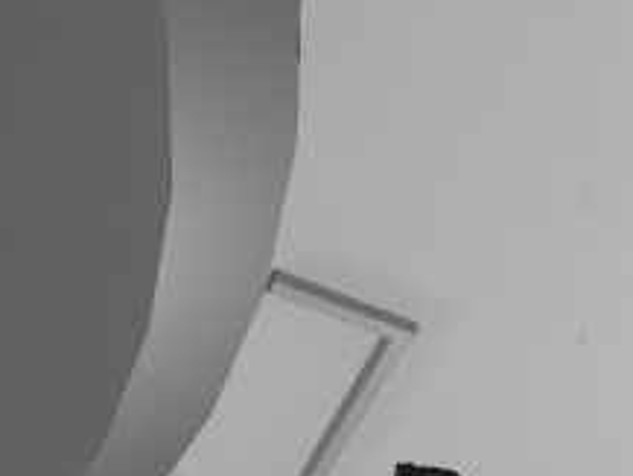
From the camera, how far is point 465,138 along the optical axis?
6.53 inches

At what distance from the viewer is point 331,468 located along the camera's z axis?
191mm

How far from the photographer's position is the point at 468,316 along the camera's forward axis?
0.595 feet

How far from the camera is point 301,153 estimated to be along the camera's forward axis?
0.165 m

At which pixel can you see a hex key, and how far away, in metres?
(339, 424), 0.185 metres

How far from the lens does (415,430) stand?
0.192 m

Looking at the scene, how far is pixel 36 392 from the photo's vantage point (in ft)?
0.115
